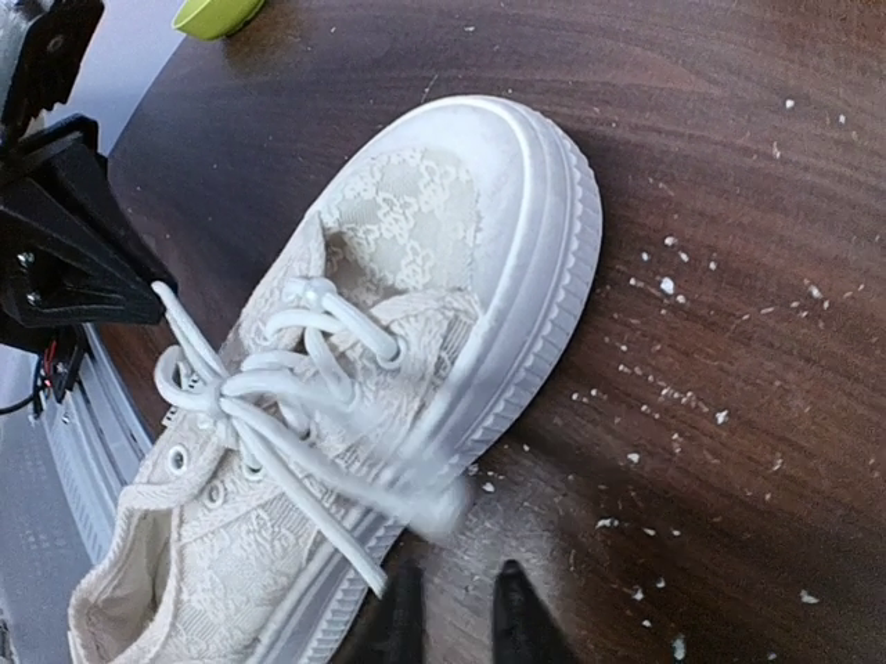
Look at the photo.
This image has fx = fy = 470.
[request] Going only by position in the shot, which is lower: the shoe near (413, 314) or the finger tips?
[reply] the finger tips
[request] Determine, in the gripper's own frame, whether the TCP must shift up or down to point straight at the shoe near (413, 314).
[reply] up
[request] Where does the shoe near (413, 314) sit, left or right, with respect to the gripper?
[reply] left
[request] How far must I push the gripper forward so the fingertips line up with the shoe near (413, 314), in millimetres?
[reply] 45 mm
